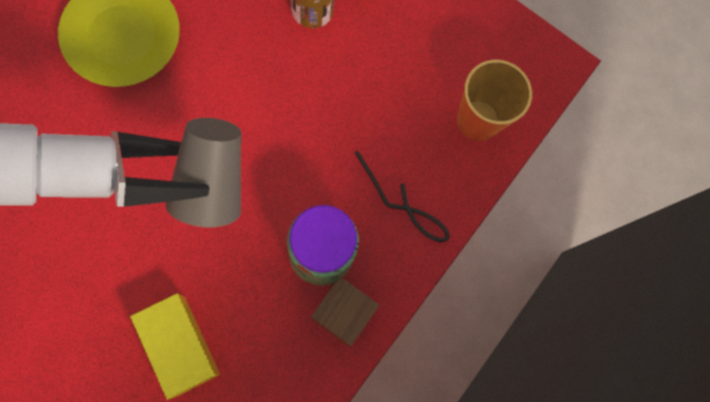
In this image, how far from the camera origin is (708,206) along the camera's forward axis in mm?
1016

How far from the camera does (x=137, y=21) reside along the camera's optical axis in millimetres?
929

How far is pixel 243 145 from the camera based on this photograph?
90.8 centimetres

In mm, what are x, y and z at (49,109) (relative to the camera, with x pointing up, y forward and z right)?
(110, 903, -366)

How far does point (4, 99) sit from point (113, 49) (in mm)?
141

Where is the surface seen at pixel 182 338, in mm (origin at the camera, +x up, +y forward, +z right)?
(-146, 805, -184)

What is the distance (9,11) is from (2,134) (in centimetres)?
37.5

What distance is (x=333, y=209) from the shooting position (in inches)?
30.71

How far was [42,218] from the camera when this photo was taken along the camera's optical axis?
875mm

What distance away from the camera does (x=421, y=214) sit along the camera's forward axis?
0.898 meters

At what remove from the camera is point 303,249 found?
2.524ft

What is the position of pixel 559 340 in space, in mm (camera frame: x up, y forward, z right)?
(-227, 1225, 334)

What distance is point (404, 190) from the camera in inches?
35.54

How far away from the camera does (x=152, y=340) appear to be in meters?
0.803
